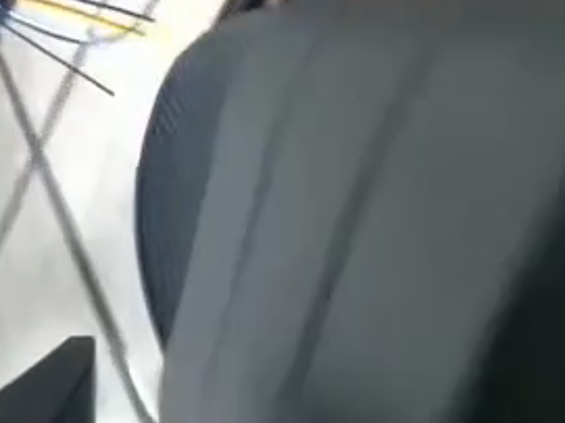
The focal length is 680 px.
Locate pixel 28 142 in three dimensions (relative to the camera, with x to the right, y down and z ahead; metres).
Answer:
(-1.061, -0.294, 2.707)

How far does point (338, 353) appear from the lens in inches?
3.47

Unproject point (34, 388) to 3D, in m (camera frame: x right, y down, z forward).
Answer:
(-0.030, 0.022, 0.078)

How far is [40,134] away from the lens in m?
2.634

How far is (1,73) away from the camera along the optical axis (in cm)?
308.5

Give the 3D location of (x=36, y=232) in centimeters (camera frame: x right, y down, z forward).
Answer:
(-94.7, 7.7, 249.0)

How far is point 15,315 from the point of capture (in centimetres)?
251.1

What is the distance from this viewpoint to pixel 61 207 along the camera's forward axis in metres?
2.393

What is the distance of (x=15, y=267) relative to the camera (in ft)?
8.494

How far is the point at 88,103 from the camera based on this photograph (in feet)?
7.834

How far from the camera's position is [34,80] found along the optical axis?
277.9 cm

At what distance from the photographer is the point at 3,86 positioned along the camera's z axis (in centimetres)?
303.1
